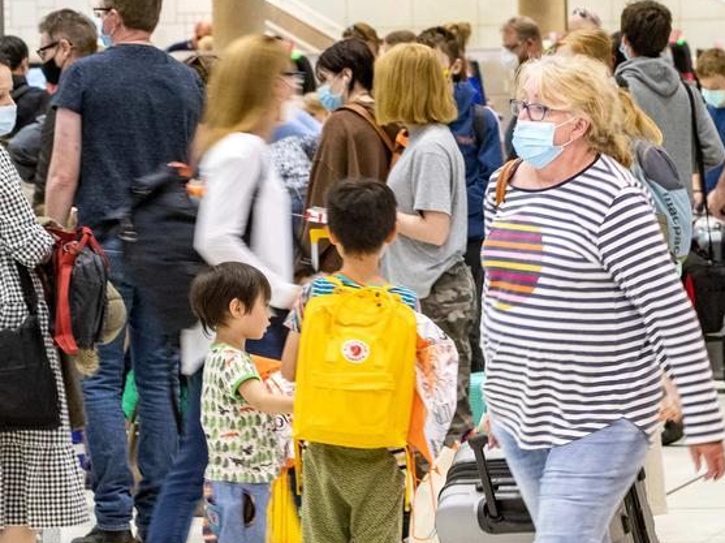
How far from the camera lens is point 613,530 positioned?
764 cm

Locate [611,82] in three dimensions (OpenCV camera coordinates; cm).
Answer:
(59, -45, 739)

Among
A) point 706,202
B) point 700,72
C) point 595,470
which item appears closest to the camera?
point 595,470

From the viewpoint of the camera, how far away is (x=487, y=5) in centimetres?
3297

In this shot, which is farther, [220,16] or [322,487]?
[220,16]

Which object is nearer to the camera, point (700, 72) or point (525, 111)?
point (525, 111)

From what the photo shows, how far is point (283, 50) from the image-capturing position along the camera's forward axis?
30.3ft

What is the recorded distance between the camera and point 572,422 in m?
6.89

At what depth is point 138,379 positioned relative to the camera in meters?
10.6

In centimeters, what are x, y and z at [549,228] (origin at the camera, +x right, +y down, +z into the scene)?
(42, -10, 695)

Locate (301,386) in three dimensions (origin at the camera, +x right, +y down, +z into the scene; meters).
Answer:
(-0.17, 0.31, 8.43)

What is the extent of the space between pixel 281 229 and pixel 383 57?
213 cm

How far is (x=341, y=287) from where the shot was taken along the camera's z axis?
28.0ft

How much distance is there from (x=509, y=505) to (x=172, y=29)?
2646 cm

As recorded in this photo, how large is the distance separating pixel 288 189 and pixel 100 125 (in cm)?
107

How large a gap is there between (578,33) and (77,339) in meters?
2.35

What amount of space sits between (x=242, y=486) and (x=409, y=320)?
2.77 feet

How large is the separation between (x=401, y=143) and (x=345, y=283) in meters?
2.71

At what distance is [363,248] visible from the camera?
8.75 meters

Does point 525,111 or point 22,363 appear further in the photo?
point 22,363

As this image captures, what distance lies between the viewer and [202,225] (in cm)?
893

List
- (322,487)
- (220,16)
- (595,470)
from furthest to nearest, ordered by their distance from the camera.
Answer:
1. (220,16)
2. (322,487)
3. (595,470)

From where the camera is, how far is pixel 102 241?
10936 millimetres
